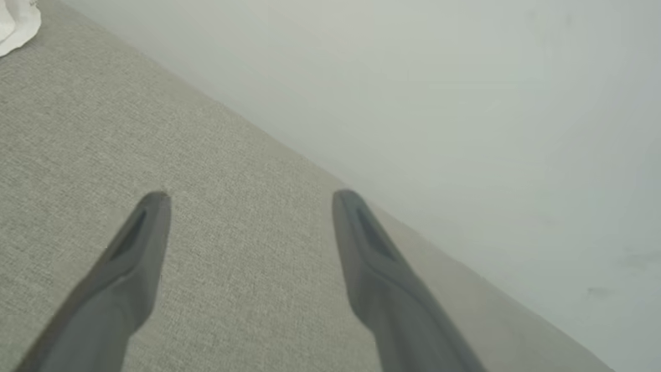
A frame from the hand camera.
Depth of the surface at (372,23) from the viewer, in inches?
Looks like 22.5 in.
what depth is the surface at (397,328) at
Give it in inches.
Depth: 2.8 in.
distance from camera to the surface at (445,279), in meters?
It's roughly 0.473 m from the lens.
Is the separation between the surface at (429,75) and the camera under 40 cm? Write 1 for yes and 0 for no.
0
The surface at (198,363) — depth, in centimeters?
Close to 21.3 cm.
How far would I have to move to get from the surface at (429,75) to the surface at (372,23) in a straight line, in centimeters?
I'd say 11.4 cm.
